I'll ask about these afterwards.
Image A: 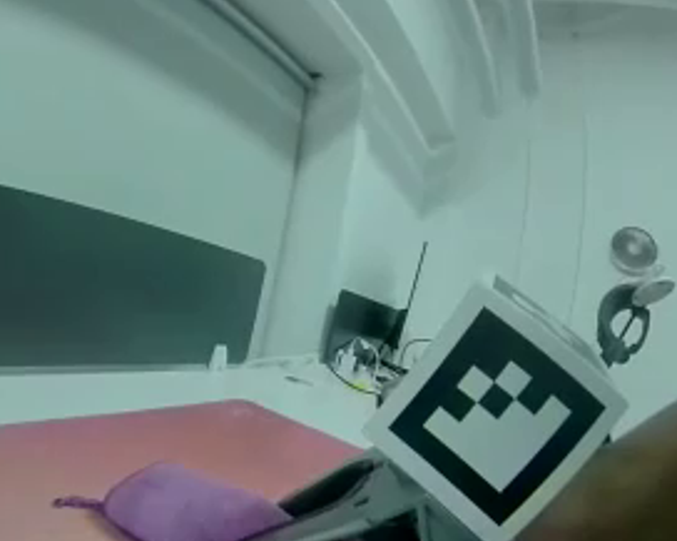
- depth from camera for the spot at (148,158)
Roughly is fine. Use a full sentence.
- The estimated depth of the spot at (148,158) from the camera is 0.83 meters.
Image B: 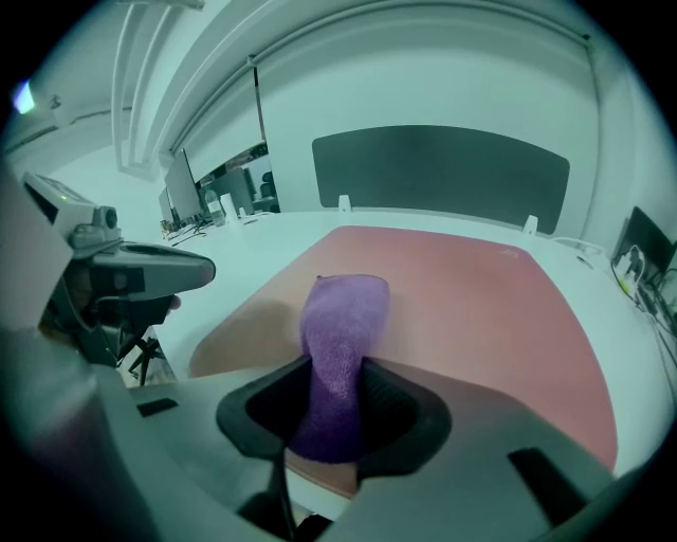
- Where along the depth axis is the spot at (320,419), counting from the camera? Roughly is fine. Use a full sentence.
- The spot at (320,419) is at a depth of 0.08 meters.
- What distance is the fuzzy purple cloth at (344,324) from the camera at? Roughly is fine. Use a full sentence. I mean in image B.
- The fuzzy purple cloth at (344,324) sits 0.11 meters from the camera.
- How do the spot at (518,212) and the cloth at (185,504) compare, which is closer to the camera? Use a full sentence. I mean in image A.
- From the camera's viewpoint, the closer of the spot at (518,212) and the cloth at (185,504) is the cloth at (185,504).
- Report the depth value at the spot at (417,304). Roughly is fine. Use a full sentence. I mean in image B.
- The estimated depth of the spot at (417,304) from the camera is 0.16 meters.
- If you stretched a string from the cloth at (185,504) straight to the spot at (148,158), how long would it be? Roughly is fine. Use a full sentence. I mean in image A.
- The spot at (148,158) lies at a distance from the cloth at (185,504) of about 0.85 meters.
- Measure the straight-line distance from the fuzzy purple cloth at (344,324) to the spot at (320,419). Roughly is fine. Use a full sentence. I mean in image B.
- distance from the fuzzy purple cloth at (344,324) to the spot at (320,419) is roughly 0.06 meters
